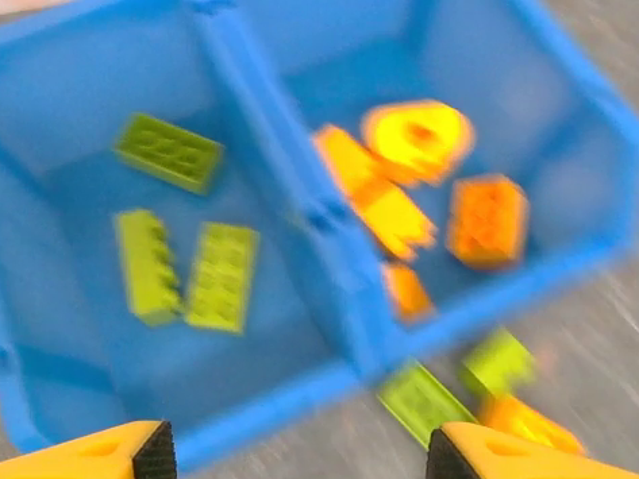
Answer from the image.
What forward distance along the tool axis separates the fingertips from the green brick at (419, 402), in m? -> 0.164 m.
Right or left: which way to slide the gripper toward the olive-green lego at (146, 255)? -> Left.
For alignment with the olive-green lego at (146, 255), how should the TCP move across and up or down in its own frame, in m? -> 0.091 m left, 0.066 m down.
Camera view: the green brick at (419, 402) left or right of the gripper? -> Right.
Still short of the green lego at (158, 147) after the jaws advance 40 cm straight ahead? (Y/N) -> N.
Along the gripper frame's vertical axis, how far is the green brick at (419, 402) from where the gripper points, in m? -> 0.136 m down.
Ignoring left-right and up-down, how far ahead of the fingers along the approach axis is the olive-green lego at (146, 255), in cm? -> 20.8 cm.
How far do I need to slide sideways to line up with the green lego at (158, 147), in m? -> 0.095 m left.
